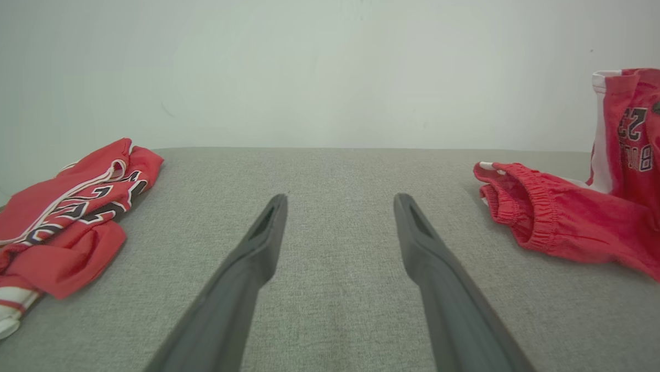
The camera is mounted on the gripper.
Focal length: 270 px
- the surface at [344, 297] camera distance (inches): 7.3
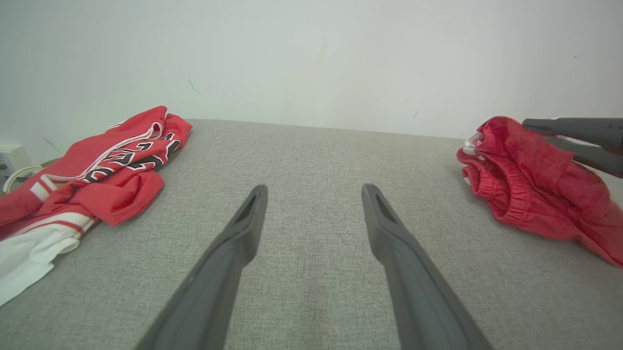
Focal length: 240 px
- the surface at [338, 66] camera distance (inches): 21.1
